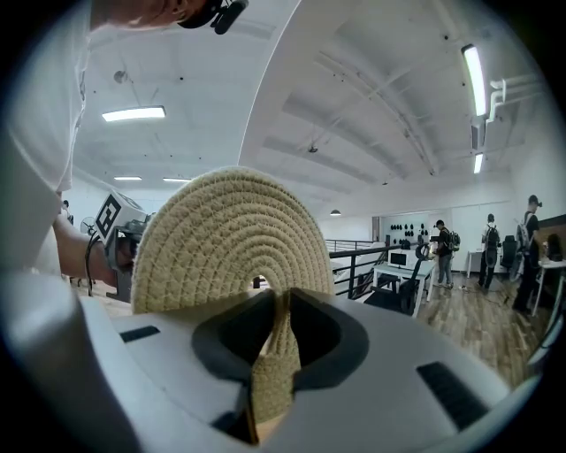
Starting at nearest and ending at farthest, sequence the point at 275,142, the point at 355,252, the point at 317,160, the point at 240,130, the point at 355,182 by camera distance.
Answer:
1. the point at 355,252
2. the point at 240,130
3. the point at 275,142
4. the point at 317,160
5. the point at 355,182

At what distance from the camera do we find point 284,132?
289.0 centimetres

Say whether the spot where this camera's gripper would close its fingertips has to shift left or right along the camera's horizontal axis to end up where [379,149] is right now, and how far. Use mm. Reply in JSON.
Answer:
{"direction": "right", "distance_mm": 2738}

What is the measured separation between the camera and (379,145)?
280.1 centimetres

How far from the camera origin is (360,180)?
5.003 metres

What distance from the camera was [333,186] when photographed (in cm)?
590.3

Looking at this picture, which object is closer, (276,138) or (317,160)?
(276,138)

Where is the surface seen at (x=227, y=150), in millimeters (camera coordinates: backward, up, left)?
(-3632, 2254, 1660)

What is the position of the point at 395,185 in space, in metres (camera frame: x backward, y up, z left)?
(-4.486, 1.636, -4.771)

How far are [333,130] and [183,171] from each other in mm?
5208

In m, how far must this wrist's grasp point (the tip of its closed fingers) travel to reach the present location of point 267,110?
1.174

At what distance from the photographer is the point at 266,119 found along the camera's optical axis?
91.9 cm

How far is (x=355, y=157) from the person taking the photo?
144.21 inches

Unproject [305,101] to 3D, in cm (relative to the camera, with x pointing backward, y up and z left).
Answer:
(-194.6, 229.3, -44.0)

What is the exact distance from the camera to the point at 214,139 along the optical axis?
303.7cm

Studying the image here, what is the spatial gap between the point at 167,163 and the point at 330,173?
6189 millimetres

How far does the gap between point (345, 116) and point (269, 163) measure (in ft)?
9.339

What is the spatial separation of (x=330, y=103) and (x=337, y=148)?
1.582 m

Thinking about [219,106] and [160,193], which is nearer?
[219,106]

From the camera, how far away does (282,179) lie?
5419mm

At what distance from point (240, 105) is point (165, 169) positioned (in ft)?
13.287

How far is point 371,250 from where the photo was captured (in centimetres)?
195.7

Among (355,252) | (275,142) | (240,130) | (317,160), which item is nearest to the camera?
(355,252)

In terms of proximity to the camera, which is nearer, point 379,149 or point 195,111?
point 195,111

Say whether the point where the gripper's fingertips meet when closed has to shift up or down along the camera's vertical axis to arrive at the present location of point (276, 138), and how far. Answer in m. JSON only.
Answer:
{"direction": "up", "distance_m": 2.294}

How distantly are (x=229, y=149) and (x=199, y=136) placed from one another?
96.4 centimetres

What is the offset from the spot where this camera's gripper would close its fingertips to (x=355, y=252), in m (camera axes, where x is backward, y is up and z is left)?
(-1.668, -0.358, -1.082)
